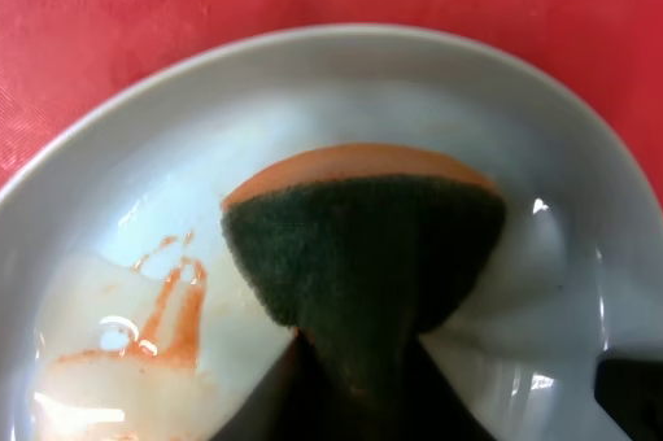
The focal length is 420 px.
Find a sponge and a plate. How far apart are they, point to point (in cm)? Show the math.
Sponge: pixel (363, 225), depth ≈ 9.6 cm
Plate: pixel (300, 90), depth ≈ 9.5 cm
Gap in the image plane ≈ 3.4 cm
Depth gap = 9.6 − 9.5 = 0.1 cm
Distance = √(gap in the image plane² + depth gap²) = √(3.4² + 0.1²) = 3.4 cm
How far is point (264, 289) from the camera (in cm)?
9.7
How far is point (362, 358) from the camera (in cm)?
8.6
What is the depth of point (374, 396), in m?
0.08
